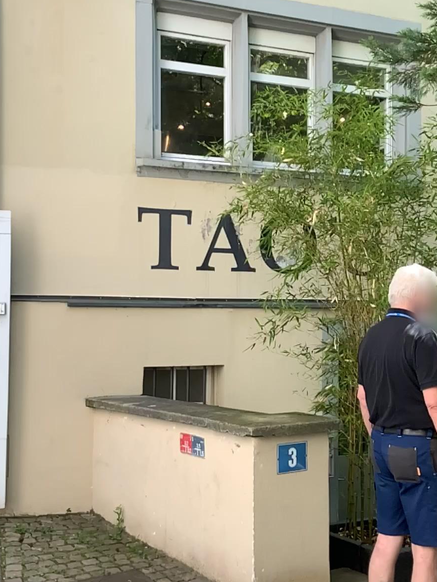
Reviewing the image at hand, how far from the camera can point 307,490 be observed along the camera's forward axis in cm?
440

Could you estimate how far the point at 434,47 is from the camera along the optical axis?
228 cm

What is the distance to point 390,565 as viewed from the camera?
3.57m

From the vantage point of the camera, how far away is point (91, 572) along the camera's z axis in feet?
15.2

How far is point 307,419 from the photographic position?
448 centimetres

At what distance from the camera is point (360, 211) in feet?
15.8

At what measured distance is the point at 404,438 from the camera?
3398 mm

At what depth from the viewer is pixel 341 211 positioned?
4889mm

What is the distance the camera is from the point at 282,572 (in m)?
4.28
